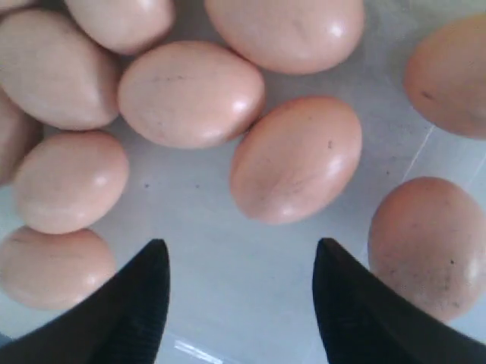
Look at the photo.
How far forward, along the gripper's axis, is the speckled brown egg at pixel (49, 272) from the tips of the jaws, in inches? Approx. 1.7 inches.
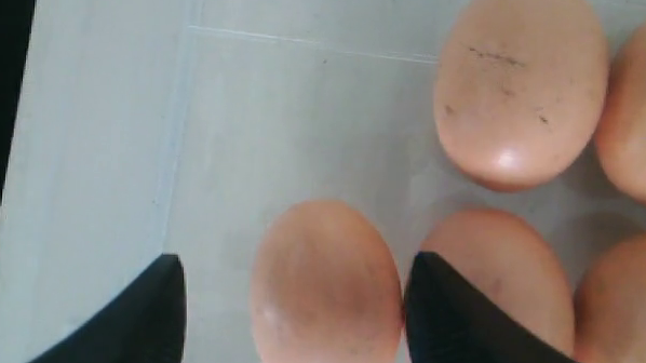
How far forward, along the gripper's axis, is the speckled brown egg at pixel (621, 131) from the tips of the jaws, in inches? Approx. 1.1 inches.
